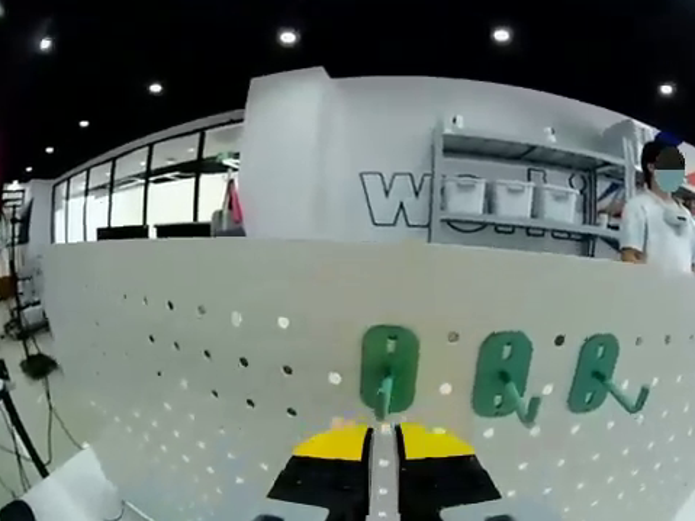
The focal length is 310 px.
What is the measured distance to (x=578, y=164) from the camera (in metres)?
1.92

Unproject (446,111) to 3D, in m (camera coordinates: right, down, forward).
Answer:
(0.813, -1.313, 2.337)

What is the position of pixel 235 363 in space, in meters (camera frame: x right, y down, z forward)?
(-0.061, 0.054, 0.151)

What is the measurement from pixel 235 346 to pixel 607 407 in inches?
8.00

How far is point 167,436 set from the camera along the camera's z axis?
181 mm

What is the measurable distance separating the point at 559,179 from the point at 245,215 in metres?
2.76

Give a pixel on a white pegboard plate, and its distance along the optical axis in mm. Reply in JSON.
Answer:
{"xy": [176, 360], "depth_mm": 164}

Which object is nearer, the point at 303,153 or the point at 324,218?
the point at 303,153

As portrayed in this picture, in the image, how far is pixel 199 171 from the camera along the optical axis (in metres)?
3.42

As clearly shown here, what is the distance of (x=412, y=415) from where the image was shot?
131 mm

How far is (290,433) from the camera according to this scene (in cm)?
14.9

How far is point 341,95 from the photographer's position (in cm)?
252.2

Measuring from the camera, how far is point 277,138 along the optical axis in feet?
7.92

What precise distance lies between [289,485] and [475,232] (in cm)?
249.0

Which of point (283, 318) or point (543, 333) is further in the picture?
point (283, 318)

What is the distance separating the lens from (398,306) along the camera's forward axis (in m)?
0.13

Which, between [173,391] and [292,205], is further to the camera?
[292,205]

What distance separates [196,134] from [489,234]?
11.840ft

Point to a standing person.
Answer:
(663, 221)
